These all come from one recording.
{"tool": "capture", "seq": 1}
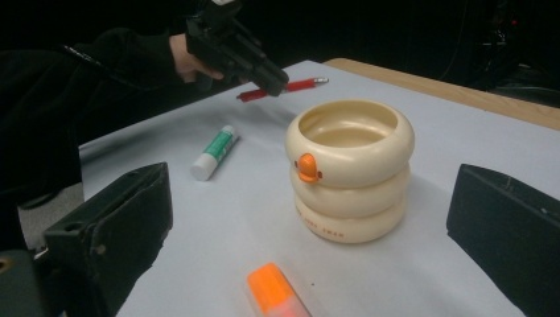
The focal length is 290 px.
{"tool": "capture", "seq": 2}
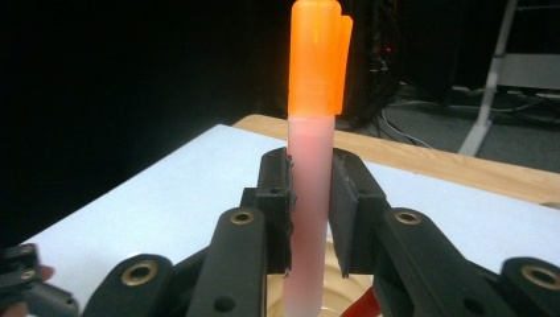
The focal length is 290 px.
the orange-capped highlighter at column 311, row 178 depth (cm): 9
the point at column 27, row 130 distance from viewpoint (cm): 77
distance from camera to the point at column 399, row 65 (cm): 193
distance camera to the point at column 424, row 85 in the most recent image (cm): 175
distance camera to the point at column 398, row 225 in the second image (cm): 7
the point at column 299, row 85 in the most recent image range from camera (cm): 9
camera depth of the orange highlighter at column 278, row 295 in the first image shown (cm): 21
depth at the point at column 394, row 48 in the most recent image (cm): 188
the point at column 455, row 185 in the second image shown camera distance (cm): 35
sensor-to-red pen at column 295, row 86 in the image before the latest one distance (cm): 35
